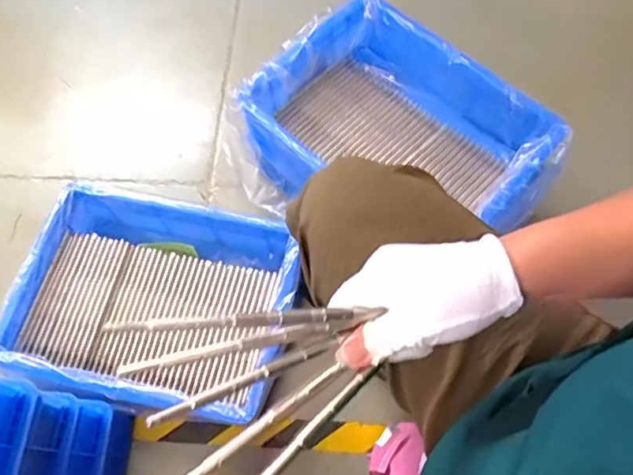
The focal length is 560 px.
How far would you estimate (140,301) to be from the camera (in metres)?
0.878

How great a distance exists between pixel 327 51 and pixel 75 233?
1.675 feet

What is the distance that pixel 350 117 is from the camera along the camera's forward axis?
0.922 meters

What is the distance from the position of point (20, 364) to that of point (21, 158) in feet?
1.422

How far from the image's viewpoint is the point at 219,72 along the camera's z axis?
3.691 ft

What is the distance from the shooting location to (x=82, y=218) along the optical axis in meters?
0.928

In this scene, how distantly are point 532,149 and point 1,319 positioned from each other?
0.805 metres

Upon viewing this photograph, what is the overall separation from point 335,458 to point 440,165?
47.4 centimetres

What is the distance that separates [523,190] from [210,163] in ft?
1.832

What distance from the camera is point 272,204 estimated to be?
3.016 ft

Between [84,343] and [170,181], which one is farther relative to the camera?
[170,181]

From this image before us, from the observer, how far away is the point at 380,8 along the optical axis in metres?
0.896

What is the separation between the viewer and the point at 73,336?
84.5 cm

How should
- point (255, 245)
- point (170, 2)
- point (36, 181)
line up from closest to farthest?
point (255, 245) < point (36, 181) < point (170, 2)

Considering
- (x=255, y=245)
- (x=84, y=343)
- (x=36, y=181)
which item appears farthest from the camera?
(x=36, y=181)

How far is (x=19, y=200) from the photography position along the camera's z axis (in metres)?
1.027

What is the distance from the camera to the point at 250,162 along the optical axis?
0.955 meters

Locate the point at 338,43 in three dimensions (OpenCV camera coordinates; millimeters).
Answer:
(37, -322, 930)

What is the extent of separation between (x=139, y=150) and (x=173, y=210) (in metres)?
0.213

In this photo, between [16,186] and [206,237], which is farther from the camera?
[16,186]

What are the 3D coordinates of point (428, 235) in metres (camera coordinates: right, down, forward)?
(0.093, -0.002, 0.468)

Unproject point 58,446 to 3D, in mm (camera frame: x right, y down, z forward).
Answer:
(-301, 244, 657)

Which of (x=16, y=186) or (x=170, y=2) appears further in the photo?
(x=170, y=2)
